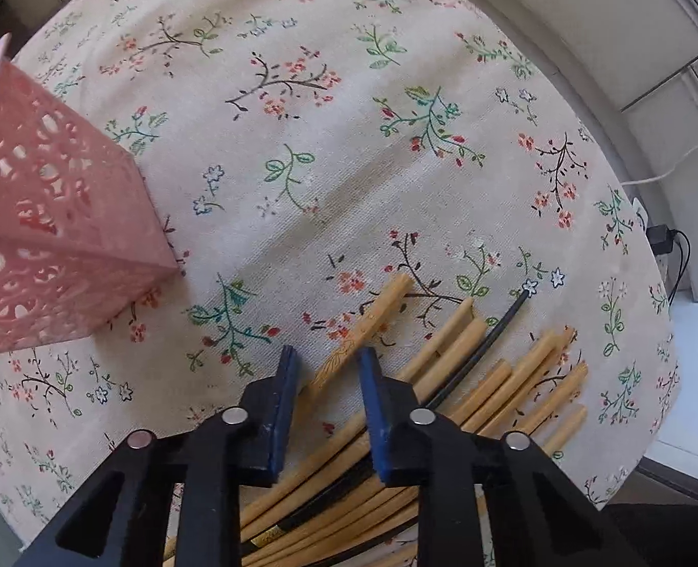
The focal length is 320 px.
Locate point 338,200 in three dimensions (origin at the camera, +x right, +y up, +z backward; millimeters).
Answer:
(-4, 34, -127)

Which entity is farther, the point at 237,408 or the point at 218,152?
the point at 218,152

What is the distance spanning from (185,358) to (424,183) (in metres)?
0.129

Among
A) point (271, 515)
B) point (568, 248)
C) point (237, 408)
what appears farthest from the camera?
point (568, 248)

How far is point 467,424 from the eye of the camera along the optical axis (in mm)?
123

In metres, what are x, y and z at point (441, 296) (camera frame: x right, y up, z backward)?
(0.039, -0.005, -0.129)

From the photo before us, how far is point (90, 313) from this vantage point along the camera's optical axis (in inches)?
3.68

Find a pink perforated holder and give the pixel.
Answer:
(45,233)

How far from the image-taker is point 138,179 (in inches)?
4.61

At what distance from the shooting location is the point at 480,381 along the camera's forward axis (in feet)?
0.420

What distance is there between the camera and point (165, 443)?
6.8 centimetres

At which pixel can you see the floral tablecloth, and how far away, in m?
[311, 162], 0.127 m

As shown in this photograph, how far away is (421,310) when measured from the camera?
0.128 m

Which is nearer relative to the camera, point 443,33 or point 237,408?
point 237,408

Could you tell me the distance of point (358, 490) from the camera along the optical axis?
4.67 inches

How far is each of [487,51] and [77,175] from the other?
0.212 meters

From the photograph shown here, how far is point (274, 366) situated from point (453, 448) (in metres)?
0.080

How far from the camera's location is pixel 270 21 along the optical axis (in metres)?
0.132

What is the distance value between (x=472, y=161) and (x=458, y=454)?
0.124m
